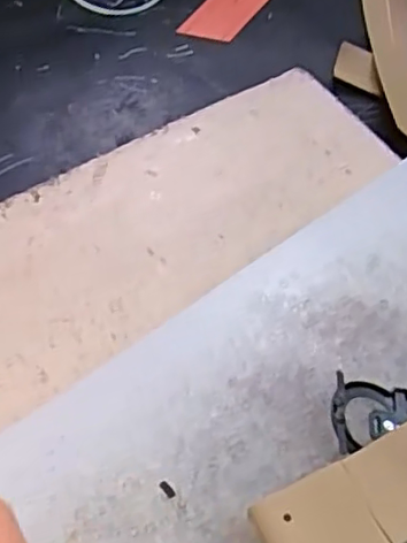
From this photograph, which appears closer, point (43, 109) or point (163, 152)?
point (163, 152)

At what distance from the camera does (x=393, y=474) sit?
21.1 cm

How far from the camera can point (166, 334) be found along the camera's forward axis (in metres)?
0.25

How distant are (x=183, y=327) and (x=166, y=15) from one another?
0.24m

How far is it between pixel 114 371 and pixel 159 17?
0.826 feet

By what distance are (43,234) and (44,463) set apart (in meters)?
0.11

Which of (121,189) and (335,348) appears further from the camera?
(121,189)

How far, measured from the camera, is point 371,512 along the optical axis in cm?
20.6

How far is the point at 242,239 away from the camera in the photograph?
302mm

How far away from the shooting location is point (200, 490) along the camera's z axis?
0.730 ft

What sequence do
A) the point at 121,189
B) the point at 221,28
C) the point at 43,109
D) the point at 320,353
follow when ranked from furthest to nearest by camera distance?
the point at 221,28
the point at 43,109
the point at 121,189
the point at 320,353

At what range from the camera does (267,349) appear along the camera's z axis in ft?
0.83

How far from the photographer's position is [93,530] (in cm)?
21.2

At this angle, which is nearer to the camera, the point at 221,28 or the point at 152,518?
the point at 152,518

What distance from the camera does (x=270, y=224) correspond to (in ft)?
1.01

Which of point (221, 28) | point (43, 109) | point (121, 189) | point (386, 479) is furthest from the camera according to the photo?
point (221, 28)

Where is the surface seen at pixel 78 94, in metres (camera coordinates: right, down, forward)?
(-0.067, -0.096, 0.372)

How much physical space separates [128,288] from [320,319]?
77mm

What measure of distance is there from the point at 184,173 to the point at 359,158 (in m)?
0.09

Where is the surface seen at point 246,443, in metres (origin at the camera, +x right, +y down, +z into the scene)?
(0.014, 0.056, 0.232)

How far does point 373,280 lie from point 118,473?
0.12 meters

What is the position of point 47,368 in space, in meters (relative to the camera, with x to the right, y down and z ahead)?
(-0.058, 0.036, 0.261)

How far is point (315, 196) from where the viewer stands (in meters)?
0.32
